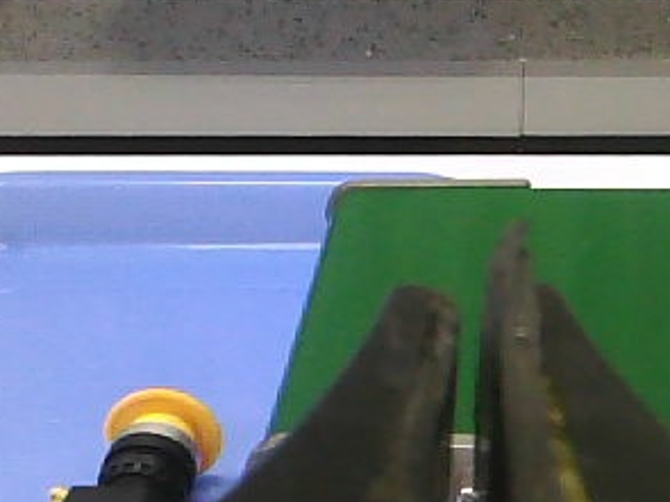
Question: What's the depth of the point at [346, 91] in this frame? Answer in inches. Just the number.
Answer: 24.4

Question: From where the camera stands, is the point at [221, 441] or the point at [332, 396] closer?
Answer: point at [332, 396]

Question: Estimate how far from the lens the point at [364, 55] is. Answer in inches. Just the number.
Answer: 23.8

